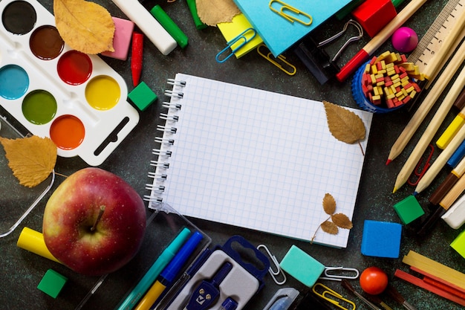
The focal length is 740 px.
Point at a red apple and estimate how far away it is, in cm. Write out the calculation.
Position in the image: (93, 222)
Edges: (85, 273), (102, 169)
Span in pixels = √((102 - 85)² + (273 - 169)²) = 105 px
Physical span ≈ 6.9 cm
Depth = focal length × physical span / span in pixels = 740 × 6.9 / 105 = 48.6 cm
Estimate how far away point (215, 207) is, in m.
0.55
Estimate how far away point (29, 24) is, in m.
0.54
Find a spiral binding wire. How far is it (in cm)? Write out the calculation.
Position in the image: (164, 144)
Edges: (152, 202), (176, 80)
Span in pixels = √((176 - 152)² + (202 - 80)²) = 124 px
Physical span ≈ 9.1 cm
Depth = focal length × physical span / span in pixels = 740 × 9.1 / 124 = 54.3 cm
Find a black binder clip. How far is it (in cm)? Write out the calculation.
Position in the image: (322, 56)
Edges: (307, 67), (361, 26)
Span in pixels = √((361 - 307)² + (67 - 26)²) = 68 px
Physical span ≈ 5.0 cm
Depth = focal length × physical span / span in pixels = 740 × 5.0 / 68 = 54.4 cm
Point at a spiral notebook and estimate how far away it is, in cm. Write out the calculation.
Position in the image: (252, 158)
Edges: (159, 129), (357, 189)
Span in pixels = √((357 - 159)² + (189 - 129)²) = 207 px
Physical span ≈ 15.3 cm
Depth = focal length × physical span / span in pixels = 740 × 15.3 / 207 = 54.7 cm
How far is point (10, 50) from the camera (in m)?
0.54
